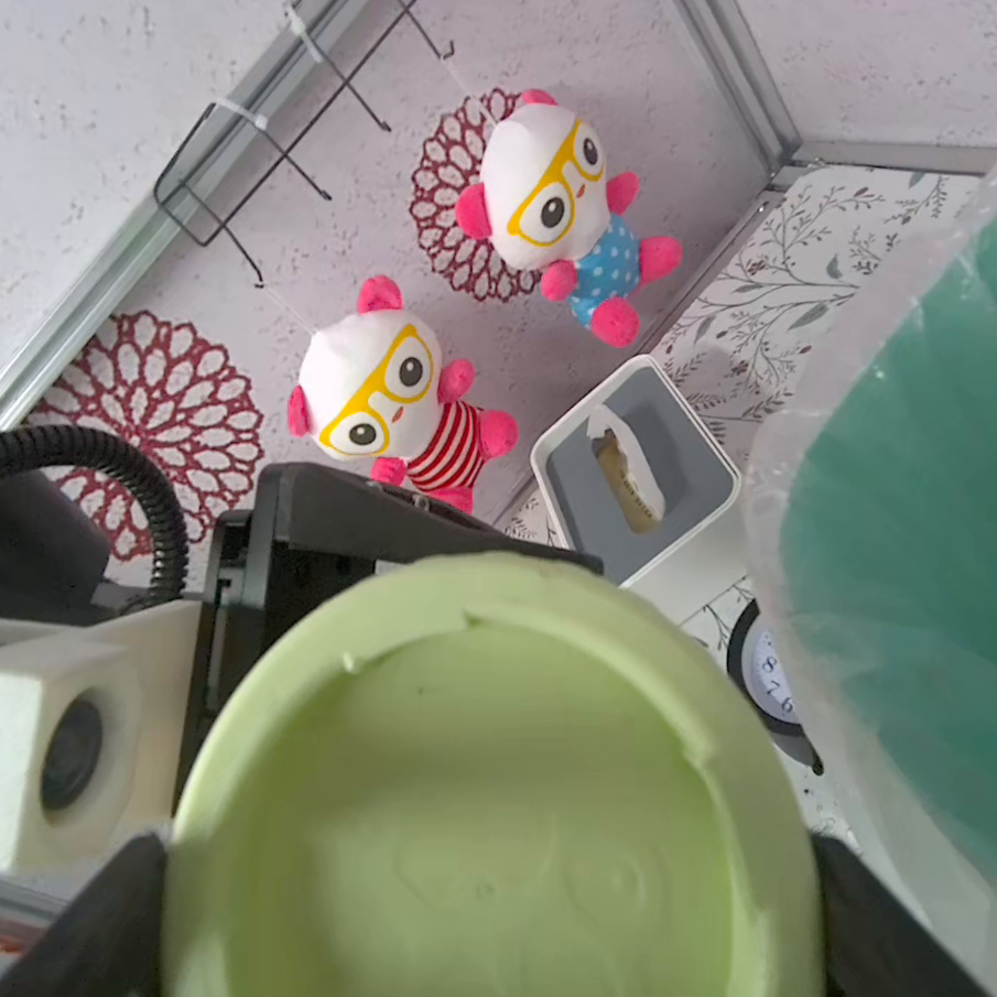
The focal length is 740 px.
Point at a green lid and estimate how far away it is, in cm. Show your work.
Location: (489, 911)
Endpoints: (173, 846), (809, 846)
Size in the image = 809 - 173 = 636 px
Physical size ≈ 6.7 cm
Distance from the camera = focal length · physical size / size in the image = 740 · 6.7 / 636 = 7.8 cm
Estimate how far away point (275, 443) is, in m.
0.674
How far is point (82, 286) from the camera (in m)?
0.551
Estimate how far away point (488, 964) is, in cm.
8.1
